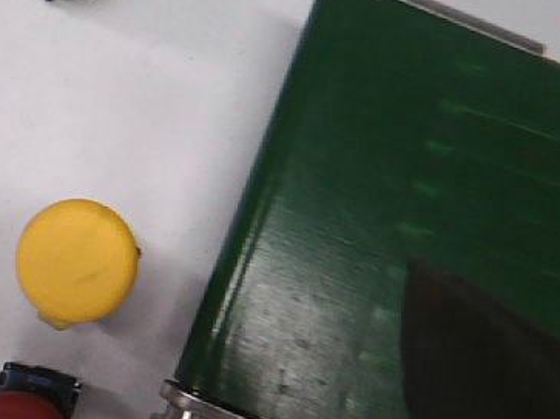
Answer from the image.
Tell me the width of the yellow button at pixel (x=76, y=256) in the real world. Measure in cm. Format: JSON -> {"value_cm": 3.8}
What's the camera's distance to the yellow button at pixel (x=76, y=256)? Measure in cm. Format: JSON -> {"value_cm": 23.7}
